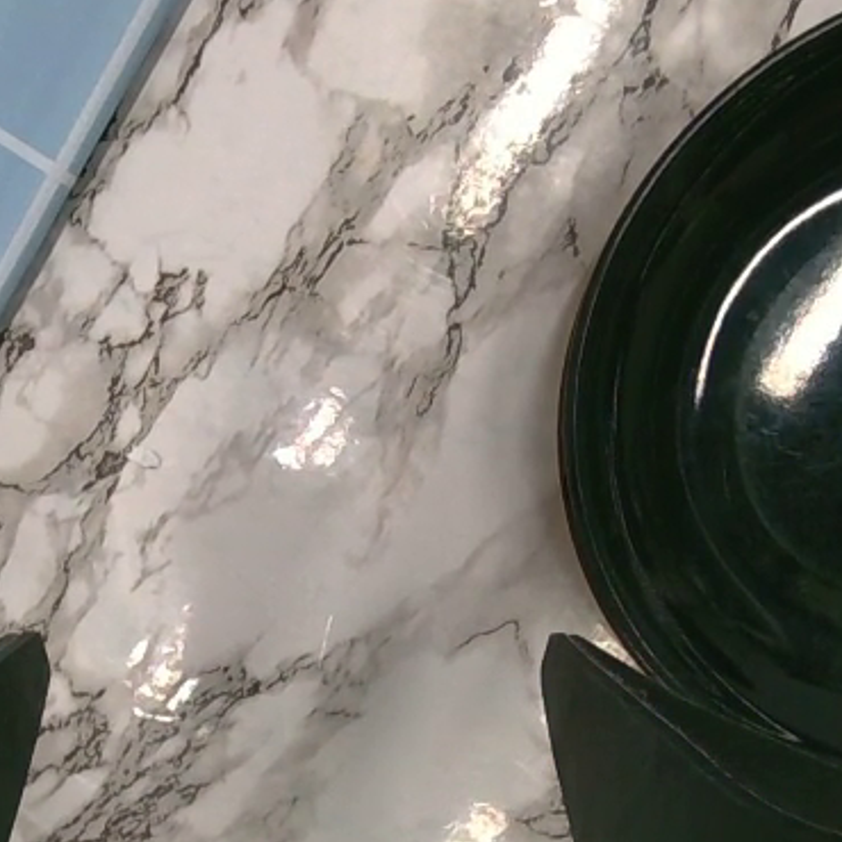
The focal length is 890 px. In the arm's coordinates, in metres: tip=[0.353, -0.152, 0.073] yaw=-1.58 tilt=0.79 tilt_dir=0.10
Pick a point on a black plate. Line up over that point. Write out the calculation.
Black plate: pixel (806, 406)
Spot straight below the gripper: (328, 603)
Offset right in the image ≈ 0.100 m
Offset up in the image ≈ 0.043 m
Image right, in the arm's axes = (cos(yaw), sin(yaw)) = (cos(-1.58), sin(-1.58)) = (-0.009, -1.000)
Image up, in the arm's axes = (-sin(yaw), cos(yaw)) = (1.000, -0.009)
Move = offset right × image right + offset up × image up = 0.100 × (-0.009, -1.000) + 0.043 × (1.000, -0.009) = (0.042, -0.100) m
Goal = tip + move = (0.353, -0.152) + (0.042, -0.100) = (0.395, -0.252) m
Distance to move = √(0.042² + (-0.100)²) = 0.108 m
Lined up before moving (within 0.02 m)? 0.108 ≥ 0.02, so no
